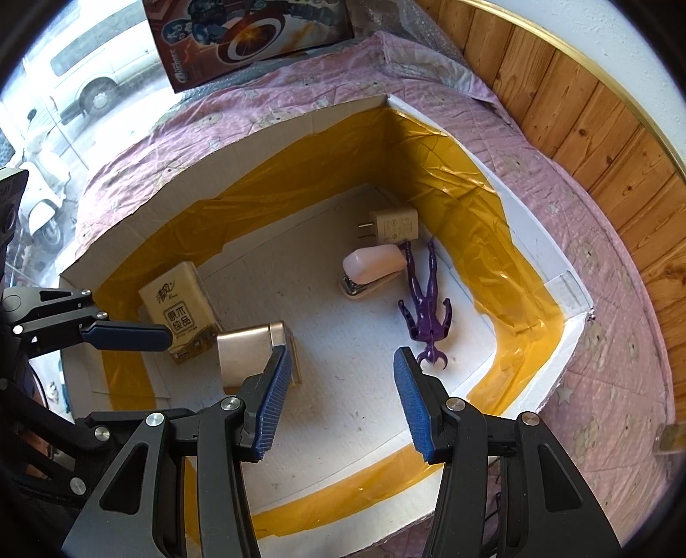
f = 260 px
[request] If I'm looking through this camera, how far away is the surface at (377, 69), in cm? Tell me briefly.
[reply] Depth: 39.6 centimetres.
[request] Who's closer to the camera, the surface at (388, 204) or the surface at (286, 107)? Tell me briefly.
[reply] Should be the surface at (388, 204).
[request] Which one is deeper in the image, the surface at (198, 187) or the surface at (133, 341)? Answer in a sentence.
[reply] That's the surface at (198, 187).
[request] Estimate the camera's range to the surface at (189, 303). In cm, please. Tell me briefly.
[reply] 19.6 centimetres.
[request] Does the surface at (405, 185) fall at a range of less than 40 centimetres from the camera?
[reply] yes
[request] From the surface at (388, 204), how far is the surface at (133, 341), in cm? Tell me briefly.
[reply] ~25.4 centimetres
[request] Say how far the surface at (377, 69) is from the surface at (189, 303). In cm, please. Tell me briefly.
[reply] 52.8 centimetres
